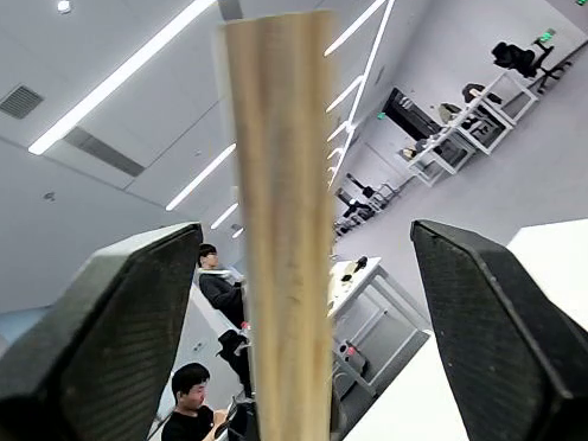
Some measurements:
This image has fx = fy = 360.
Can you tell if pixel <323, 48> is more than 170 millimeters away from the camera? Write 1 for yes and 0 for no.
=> 0
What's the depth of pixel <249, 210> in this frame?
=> Approx. 11.3 centimeters.
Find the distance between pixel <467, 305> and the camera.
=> Approx. 7.1 centimeters.
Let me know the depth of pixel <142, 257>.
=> Approx. 7.2 centimeters.
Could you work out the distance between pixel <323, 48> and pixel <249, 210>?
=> Approx. 5.2 centimeters.
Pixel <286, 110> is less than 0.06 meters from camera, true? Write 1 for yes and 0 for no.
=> 0
